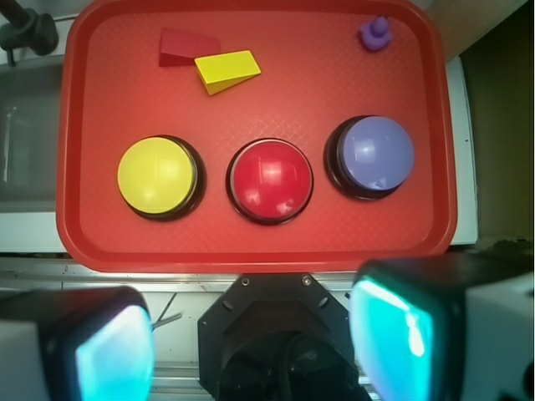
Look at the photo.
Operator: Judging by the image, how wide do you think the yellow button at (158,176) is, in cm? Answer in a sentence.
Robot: Edge to edge, the yellow button at (158,176) spans 7.2 centimetres.
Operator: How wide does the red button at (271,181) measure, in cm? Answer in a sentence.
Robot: A grasp on the red button at (271,181) requires a jaw opening of about 8.2 centimetres.
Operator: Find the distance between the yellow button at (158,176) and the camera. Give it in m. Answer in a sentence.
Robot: From where the picture was taken, the yellow button at (158,176) is about 0.253 metres away.
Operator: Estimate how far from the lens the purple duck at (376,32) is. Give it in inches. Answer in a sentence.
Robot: Relative to the camera, the purple duck at (376,32) sits at a depth of 11.1 inches.
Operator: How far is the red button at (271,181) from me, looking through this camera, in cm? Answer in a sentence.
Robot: The red button at (271,181) lies at roughly 25.7 centimetres from the camera.
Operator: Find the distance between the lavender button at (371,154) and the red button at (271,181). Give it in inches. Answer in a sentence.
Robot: The segment joining the lavender button at (371,154) and the red button at (271,181) has a length of 3.9 inches.
